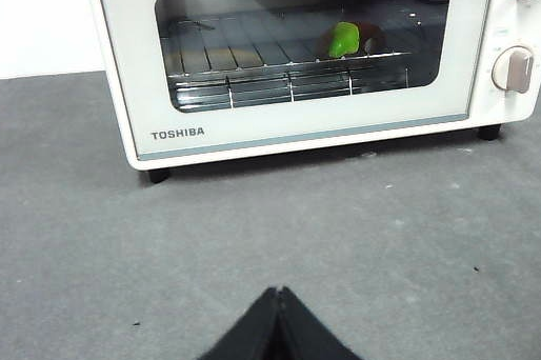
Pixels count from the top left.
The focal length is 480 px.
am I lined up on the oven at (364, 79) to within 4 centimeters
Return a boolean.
false
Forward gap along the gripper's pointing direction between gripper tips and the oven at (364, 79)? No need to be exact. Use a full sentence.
The forward offset of the oven at (364, 79) from the gripper's fingertips along the tool axis is 12 inches.
